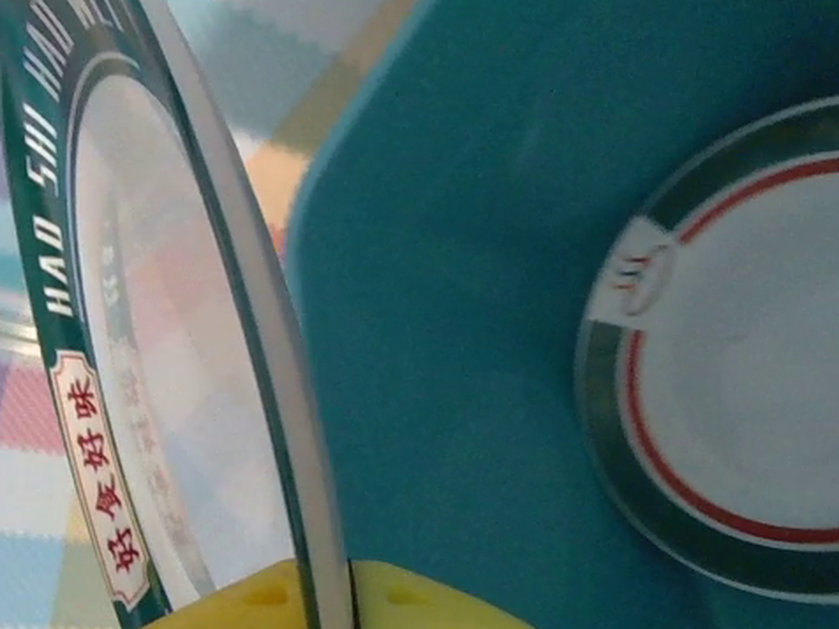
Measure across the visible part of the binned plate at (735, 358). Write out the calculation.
Real size ≈ 17.8 cm
Edge pixels: (735, 134), (735, 584)
Size in pixels = 584 − 134 = 450 px
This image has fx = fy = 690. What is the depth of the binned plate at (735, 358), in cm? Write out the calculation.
Distance = focal length × real size ÷ size in pixels = 690 × 17.8 ÷ 450 = 27.3 cm
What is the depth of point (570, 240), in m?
0.335
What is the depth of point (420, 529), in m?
0.246
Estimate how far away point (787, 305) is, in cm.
26.5
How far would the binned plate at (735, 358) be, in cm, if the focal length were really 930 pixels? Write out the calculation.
Distance = focal length × real size ÷ size in pixels = 930 × 17.8 ÷ 450 = 36.8 cm
